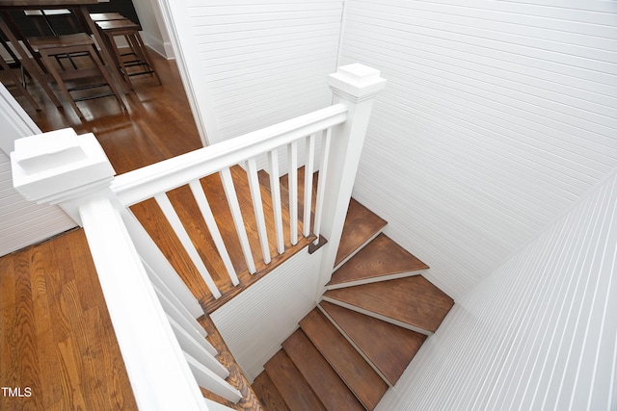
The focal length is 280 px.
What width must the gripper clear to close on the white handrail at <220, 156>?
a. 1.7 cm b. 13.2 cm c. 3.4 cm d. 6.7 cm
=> d.
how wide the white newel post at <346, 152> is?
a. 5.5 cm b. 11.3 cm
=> b.
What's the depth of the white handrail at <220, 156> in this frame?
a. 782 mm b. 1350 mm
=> a.
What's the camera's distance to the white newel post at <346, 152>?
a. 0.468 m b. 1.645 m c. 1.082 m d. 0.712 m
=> c.
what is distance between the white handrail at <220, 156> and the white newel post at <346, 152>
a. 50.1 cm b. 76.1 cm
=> a.
